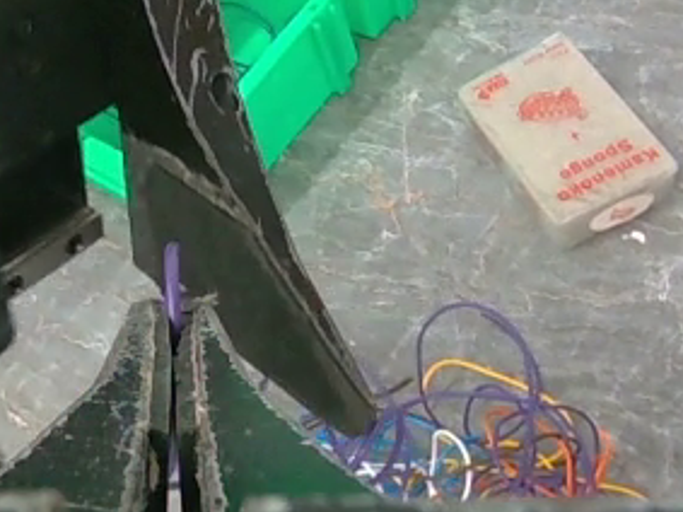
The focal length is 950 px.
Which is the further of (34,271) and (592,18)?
(592,18)

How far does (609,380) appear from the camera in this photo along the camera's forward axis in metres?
0.477

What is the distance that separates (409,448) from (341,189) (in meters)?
0.165

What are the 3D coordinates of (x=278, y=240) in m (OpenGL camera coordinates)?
(-0.014, 0.003, -0.201)

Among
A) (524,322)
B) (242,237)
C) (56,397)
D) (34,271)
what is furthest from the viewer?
(56,397)

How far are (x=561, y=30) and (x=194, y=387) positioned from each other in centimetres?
53.4

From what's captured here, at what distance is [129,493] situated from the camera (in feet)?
0.244

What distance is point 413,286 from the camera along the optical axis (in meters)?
0.526

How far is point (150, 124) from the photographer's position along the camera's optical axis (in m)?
0.197

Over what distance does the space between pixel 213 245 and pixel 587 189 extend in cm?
33.4

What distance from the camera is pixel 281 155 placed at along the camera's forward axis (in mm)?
591

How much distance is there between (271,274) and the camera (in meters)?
0.199

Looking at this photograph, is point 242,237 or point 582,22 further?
point 582,22

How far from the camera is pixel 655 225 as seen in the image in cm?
51.3

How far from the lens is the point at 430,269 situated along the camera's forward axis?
0.529m

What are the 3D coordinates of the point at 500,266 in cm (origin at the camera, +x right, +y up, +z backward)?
(8.2, -0.5, -52.1)

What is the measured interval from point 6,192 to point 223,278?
0.053 m

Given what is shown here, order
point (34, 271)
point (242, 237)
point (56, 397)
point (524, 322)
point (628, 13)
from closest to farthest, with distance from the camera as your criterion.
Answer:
point (242, 237) < point (34, 271) < point (524, 322) < point (56, 397) < point (628, 13)

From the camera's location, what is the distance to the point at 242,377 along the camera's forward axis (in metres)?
0.109

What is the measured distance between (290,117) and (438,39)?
112 mm

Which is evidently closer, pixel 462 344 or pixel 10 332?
pixel 10 332

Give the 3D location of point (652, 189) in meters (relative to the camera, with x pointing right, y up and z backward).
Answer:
(0.153, 0.034, -0.501)

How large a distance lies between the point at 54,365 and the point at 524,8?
0.367m
